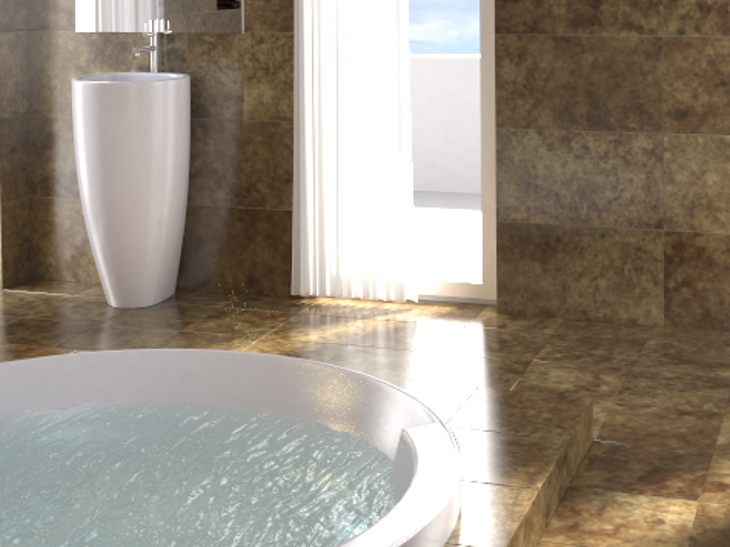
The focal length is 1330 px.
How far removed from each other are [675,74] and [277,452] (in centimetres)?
209

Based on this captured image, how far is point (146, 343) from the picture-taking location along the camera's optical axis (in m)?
4.93

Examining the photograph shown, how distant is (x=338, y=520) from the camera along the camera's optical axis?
3254 millimetres

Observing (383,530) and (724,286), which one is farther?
(724,286)

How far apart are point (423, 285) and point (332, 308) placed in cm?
37

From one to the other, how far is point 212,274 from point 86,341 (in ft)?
2.52

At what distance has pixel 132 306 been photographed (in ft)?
17.7

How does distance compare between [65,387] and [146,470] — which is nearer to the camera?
[146,470]

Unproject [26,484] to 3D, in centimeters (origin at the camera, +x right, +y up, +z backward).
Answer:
(-83, -50, -349)

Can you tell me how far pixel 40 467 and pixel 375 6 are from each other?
2.27m

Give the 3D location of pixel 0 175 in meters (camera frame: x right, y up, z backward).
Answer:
(-1.51, 0.41, -5.62)

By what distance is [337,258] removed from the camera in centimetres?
532

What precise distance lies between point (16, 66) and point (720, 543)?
3.63 meters

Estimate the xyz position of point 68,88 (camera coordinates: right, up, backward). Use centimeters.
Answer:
(-125, 78, -565)

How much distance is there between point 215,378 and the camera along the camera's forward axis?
4.06m

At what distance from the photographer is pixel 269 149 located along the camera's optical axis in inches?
212

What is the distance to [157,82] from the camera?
16.7 feet

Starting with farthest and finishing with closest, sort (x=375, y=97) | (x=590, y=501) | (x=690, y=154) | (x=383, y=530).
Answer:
(x=375, y=97) > (x=690, y=154) > (x=590, y=501) > (x=383, y=530)

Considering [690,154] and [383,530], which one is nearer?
[383,530]

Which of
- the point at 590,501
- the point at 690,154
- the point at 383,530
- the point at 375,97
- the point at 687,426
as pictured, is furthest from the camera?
the point at 375,97

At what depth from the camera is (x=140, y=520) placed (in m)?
3.28

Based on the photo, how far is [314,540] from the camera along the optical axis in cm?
315

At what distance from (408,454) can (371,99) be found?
6.92ft
